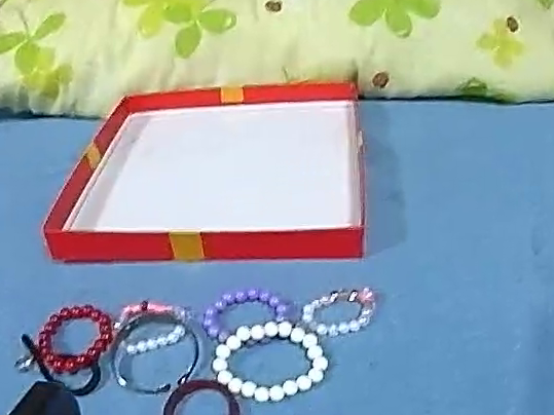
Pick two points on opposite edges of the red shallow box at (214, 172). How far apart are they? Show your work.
Actual size ~ 28.1 cm
Opposite edges: (70, 175), (363, 170)
Size in pixels = sqrt((363 - 70)**2 + (175 - 170)**2) = 293 px
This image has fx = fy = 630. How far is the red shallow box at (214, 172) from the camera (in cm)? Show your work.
Distance = focal length * actual size / size in pixels = 630 * 28.1 / 293 = 60.4 cm
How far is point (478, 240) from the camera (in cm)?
51.2
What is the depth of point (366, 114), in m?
0.693
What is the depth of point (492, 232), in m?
0.521
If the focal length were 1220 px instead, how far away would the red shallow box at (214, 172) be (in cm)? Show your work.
Distance = focal length * actual size / size in pixels = 1220 * 28.1 / 293 = 117.0 cm
